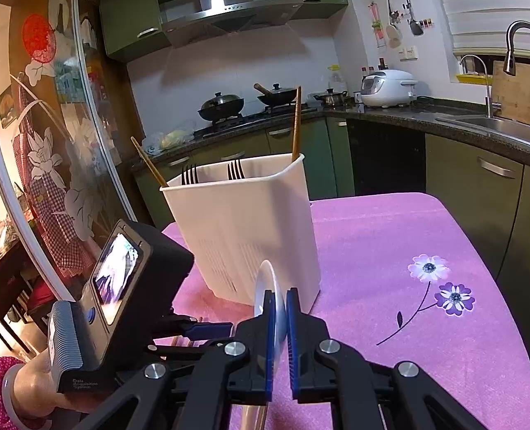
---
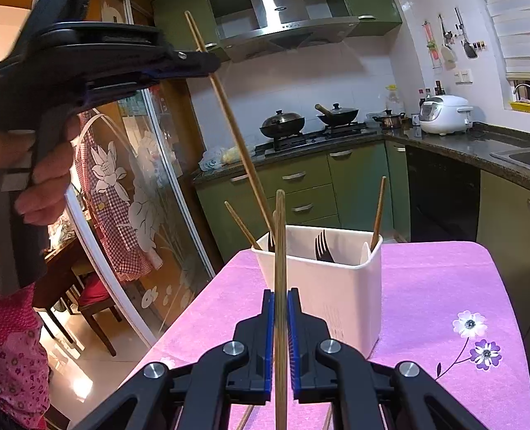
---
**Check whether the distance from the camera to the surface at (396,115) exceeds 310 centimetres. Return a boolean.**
False

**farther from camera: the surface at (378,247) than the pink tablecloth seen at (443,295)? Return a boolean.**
False

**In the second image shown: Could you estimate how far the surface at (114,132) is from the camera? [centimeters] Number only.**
90.3

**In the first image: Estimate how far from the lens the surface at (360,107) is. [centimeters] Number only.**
130.4

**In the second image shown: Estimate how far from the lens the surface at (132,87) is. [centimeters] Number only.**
16.5

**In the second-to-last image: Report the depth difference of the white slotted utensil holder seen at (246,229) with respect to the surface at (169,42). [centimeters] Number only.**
-131.0

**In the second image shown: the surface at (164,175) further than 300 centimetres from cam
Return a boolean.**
False

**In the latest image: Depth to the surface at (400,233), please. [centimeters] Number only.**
160.3

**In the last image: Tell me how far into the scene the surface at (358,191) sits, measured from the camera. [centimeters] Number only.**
160.4

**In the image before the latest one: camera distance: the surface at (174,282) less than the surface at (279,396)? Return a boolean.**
True

